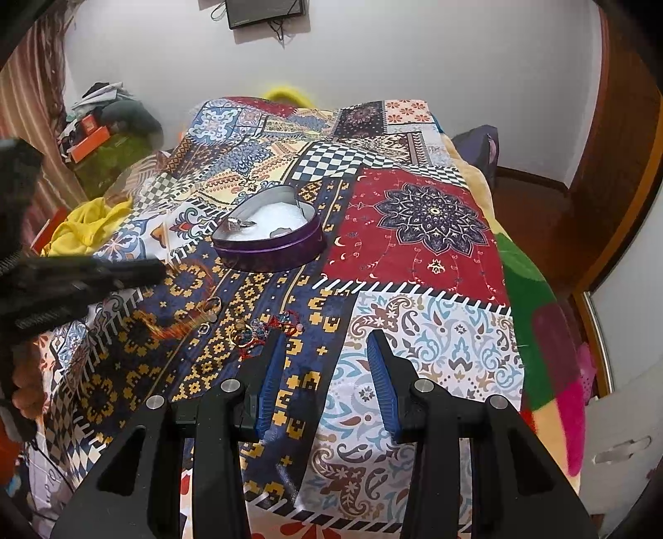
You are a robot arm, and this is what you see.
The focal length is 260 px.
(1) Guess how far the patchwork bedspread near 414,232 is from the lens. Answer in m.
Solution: 0.221 m
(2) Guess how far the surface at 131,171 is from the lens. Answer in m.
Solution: 0.904 m
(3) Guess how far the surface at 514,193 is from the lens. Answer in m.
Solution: 1.265 m
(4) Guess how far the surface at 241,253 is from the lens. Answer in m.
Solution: 0.208 m
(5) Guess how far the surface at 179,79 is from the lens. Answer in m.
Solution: 1.041 m
